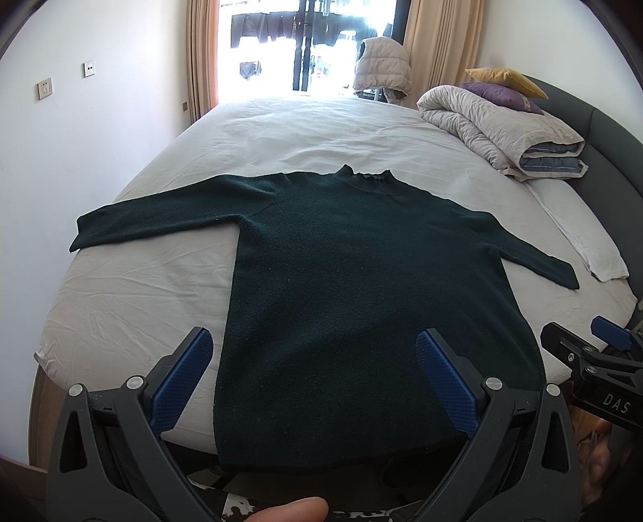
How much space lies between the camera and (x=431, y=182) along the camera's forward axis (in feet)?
2.214

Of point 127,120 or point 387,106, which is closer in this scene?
point 127,120

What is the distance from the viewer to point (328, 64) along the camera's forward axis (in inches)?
102.27

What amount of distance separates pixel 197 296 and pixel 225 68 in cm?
346.0

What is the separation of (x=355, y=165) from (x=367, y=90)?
168.9 centimetres

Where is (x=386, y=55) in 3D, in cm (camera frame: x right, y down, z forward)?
(60.1, -172.9, 152.4)

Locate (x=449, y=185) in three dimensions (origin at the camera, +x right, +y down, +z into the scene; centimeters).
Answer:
(42.4, -23.3, 68.0)

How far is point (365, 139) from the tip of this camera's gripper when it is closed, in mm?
888

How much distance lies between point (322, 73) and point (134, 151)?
267.4 centimetres

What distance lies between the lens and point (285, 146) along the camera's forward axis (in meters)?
0.748

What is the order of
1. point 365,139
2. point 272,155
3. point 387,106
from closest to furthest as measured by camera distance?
1. point 272,155
2. point 365,139
3. point 387,106

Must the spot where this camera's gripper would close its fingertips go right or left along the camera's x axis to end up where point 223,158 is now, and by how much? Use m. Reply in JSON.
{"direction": "left", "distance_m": 0.268}

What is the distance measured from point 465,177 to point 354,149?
42.1 cm

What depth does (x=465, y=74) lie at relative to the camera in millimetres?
1596

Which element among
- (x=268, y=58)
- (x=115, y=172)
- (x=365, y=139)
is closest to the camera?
(x=365, y=139)

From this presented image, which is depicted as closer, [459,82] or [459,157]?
[459,157]

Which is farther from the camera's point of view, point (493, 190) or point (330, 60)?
point (330, 60)

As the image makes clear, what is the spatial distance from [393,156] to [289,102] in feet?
2.636

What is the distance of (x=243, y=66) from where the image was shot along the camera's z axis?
8.473 ft

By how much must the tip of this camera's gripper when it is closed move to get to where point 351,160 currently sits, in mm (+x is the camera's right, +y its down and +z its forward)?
(110, -335, 579)

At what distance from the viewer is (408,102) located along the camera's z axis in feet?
6.177

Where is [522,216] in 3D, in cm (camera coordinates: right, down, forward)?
(71.4, -14.8, 63.1)

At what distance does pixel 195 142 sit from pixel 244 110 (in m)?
0.466

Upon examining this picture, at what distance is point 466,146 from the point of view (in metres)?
1.022

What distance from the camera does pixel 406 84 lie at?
5.525 feet

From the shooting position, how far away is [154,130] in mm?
1371
